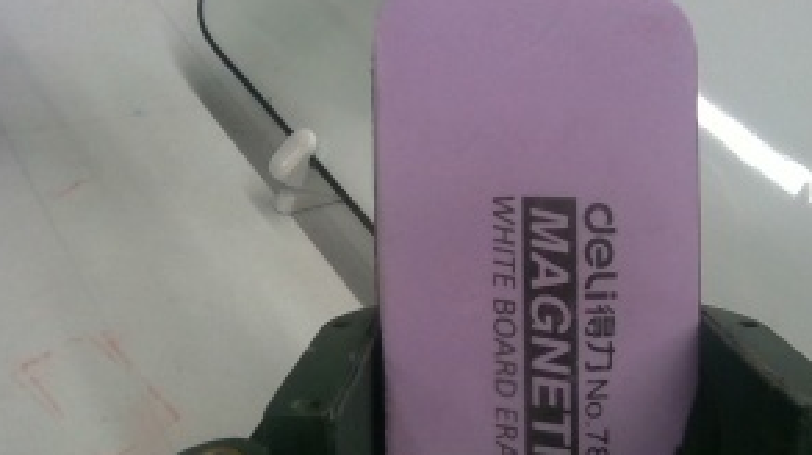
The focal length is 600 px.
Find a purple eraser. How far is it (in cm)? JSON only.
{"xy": [536, 76], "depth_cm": 8.5}
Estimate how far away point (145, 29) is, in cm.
30.8
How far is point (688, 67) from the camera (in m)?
0.086
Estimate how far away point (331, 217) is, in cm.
25.3
